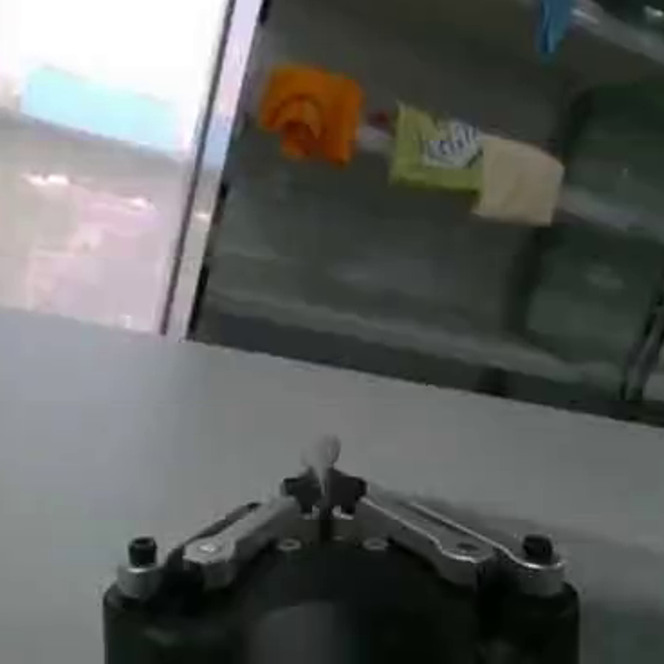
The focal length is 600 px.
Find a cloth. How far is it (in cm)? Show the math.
Location: (313, 100)
Opposite edges: (301, 157), (317, 70)
Span in the image = √((317 − 301)² + (157 − 70)²) = 88 px
True span ≈ 15.3 cm
Depth = focal length × true span / span in the image = 600 × 15.3 / 88 = 104.3 cm
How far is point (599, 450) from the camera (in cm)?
61.0
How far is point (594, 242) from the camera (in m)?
1.443
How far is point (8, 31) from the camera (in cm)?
145.5
